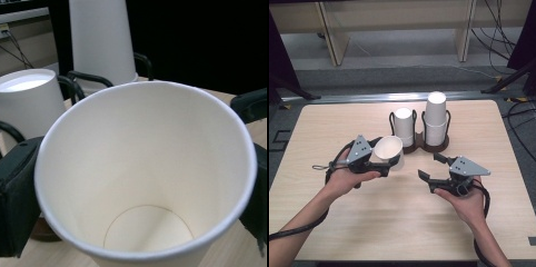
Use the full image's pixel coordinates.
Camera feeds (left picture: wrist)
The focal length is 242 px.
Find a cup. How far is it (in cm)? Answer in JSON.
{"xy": [147, 167], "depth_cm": 12.2}
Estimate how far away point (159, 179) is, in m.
0.126
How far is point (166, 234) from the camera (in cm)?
12.8
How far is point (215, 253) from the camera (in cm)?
21.0
